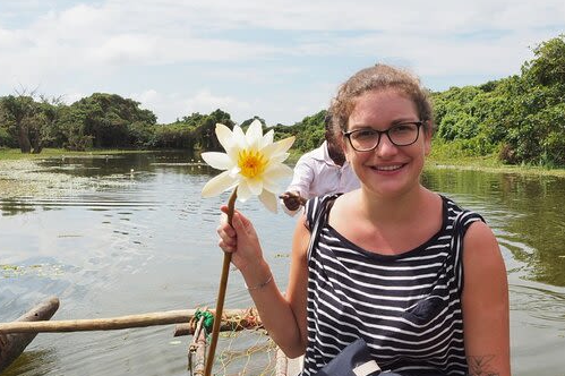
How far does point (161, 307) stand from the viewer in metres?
7.00

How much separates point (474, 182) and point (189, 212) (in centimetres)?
996

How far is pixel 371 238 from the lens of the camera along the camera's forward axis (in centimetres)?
163

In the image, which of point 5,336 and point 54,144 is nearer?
point 5,336

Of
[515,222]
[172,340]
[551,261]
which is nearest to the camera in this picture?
[172,340]

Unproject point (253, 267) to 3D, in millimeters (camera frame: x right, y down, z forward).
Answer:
(-80, 217, 1609)

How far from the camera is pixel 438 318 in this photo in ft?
4.91

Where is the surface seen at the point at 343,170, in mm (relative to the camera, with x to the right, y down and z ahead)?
(502, -145, 4784)

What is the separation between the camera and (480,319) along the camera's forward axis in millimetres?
1494

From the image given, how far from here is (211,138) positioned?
61.3m

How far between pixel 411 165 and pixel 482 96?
36771 millimetres

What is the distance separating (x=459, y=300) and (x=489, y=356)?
153 mm

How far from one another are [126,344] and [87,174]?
20.5 meters

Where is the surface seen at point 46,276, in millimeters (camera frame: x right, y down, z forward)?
(-3252, 1223, 8145)

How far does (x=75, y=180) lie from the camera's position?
21.7 m

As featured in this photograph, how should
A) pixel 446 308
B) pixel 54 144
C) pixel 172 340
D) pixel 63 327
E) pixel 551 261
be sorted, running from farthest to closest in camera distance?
pixel 54 144
pixel 551 261
pixel 172 340
pixel 63 327
pixel 446 308

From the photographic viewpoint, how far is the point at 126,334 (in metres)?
5.97

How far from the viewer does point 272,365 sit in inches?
189

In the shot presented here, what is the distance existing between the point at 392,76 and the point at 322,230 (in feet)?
1.63

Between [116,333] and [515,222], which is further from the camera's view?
[515,222]

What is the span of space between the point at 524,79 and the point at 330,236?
24811 mm

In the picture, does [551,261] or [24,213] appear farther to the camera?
[24,213]

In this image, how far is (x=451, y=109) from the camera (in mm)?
38416
